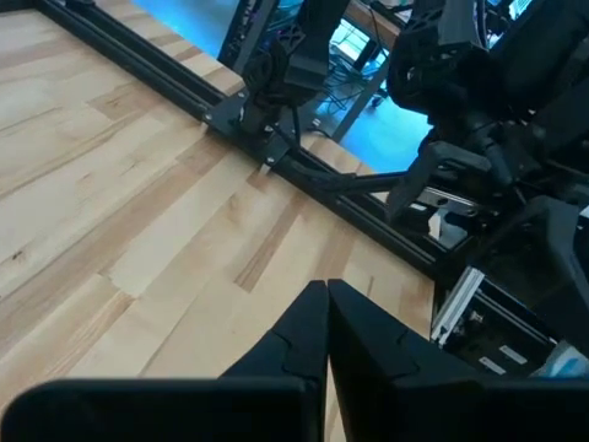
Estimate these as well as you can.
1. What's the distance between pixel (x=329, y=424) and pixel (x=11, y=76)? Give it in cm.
Straight line: 53 cm.
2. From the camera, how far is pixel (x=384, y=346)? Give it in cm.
Maybe 7 cm.
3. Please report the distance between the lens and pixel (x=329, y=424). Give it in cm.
Pixel (x=329, y=424) sits about 38 cm away.
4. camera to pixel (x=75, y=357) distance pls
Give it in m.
Estimated at 0.31 m.
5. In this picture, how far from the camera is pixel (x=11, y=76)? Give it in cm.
Approximately 47 cm.
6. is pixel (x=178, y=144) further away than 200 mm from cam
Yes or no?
Yes.
